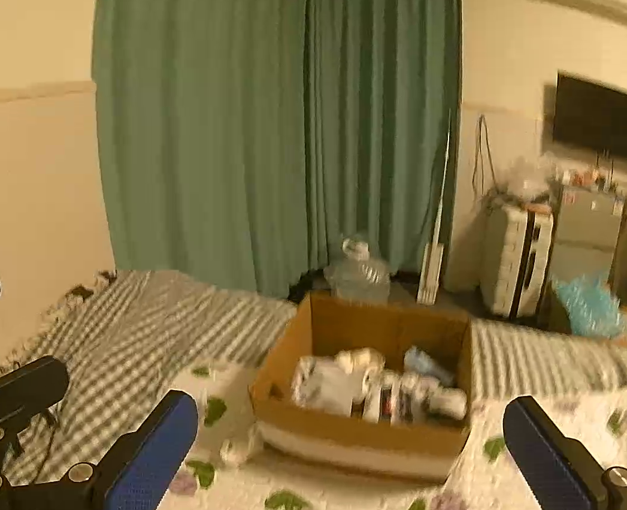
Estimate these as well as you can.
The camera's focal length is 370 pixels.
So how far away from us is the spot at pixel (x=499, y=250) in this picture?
The spot at pixel (x=499, y=250) sits about 1.75 metres away.
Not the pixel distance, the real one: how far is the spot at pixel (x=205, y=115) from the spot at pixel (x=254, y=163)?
Around 0.44 metres.
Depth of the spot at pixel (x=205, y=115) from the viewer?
Maybe 1.26 metres.
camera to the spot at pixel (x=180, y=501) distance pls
0.32 metres from the camera.
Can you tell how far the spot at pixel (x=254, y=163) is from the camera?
Roughly 1.67 metres.
